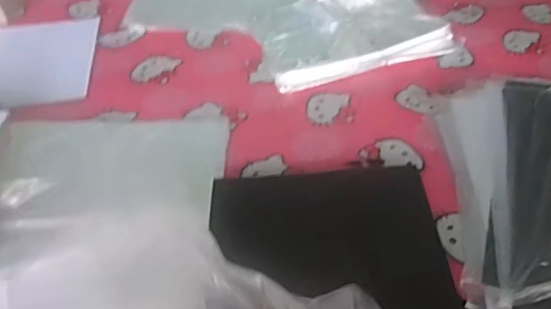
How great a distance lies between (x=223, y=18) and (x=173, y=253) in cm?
63.5

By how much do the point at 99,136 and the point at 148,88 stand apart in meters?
0.147

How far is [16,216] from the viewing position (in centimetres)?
70.9

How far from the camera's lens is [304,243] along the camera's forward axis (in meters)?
0.631

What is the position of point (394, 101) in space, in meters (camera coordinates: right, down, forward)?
(0.189, -0.084, 0.851)

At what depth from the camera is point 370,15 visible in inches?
39.61

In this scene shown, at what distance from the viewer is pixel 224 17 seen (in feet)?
3.516

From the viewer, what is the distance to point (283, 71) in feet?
2.903

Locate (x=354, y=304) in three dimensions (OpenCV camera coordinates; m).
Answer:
(0.058, 0.106, 0.390)

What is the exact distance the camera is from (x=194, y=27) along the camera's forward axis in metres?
1.059

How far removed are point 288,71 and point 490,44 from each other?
0.378 m

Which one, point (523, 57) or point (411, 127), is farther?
point (523, 57)

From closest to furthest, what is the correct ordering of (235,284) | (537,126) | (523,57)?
(235,284) < (537,126) < (523,57)

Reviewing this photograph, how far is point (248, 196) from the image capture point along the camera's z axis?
2.163 feet

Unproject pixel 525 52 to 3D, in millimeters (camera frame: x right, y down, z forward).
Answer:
(446, -183, 934)

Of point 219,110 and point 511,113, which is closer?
point 511,113

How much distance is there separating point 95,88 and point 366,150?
45.2 cm

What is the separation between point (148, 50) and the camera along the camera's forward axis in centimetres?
101.9

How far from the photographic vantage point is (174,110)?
0.877 meters

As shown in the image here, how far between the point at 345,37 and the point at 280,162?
310 millimetres

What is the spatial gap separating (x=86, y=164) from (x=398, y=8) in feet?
2.010

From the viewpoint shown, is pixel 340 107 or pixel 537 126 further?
pixel 340 107

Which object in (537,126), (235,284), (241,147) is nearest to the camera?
(235,284)
